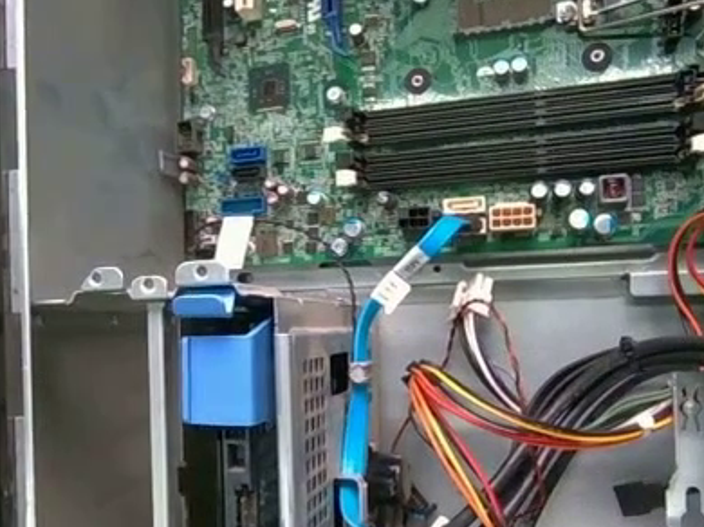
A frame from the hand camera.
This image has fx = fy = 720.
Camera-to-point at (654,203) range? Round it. 31 centimetres
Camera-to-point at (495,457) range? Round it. 33 centimetres
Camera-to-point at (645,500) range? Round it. 32 centimetres
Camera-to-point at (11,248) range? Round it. 21 centimetres
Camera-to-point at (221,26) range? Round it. 36 centimetres
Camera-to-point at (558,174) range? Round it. 32 centimetres
